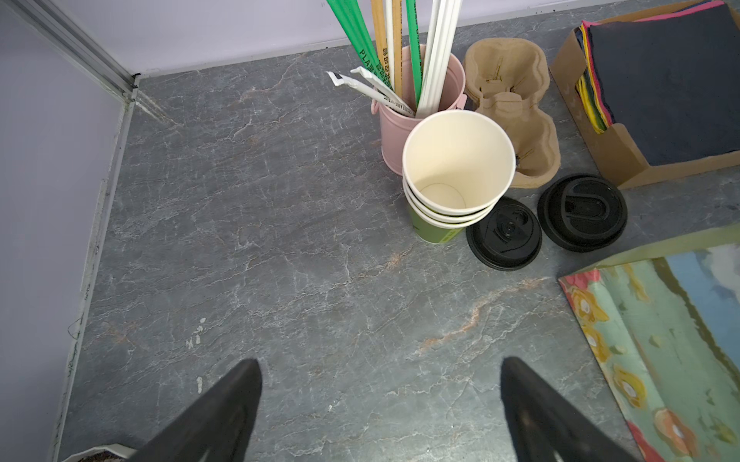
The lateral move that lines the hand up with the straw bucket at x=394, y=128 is 2.6 cm right.
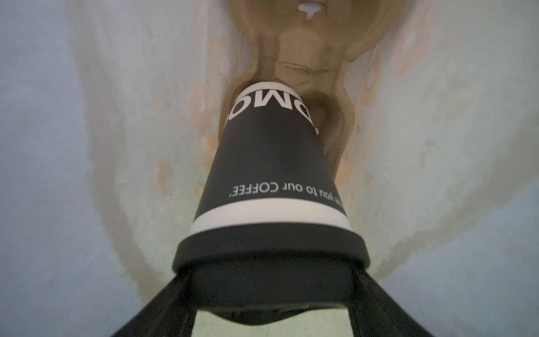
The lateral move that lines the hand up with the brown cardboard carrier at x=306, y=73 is 3.2 cm right.
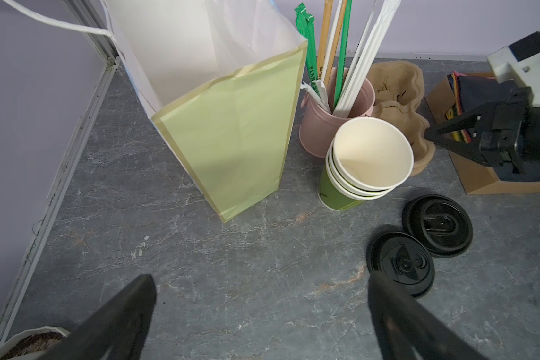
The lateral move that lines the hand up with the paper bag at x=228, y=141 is 2.2 cm left.
